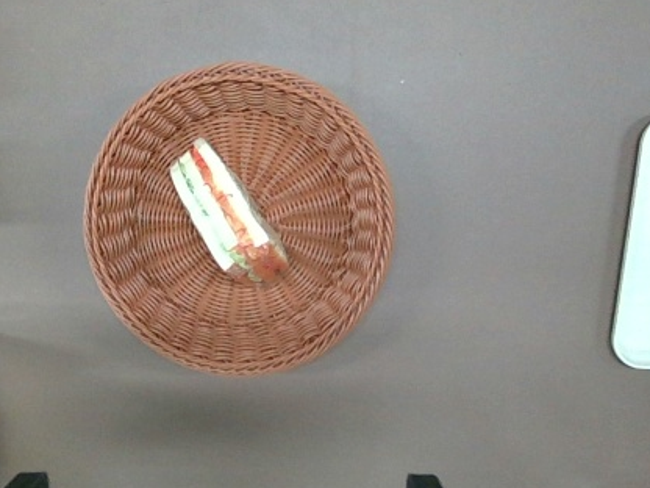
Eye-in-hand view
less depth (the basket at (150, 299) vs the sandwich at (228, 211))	the sandwich
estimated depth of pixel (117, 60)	0.598 m
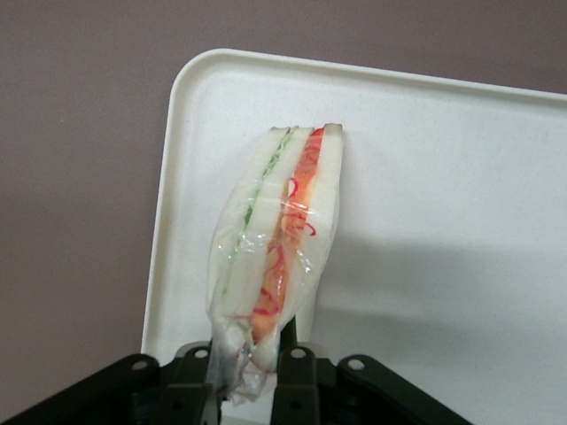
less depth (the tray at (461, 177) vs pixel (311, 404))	pixel (311, 404)
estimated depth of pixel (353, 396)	0.103 m
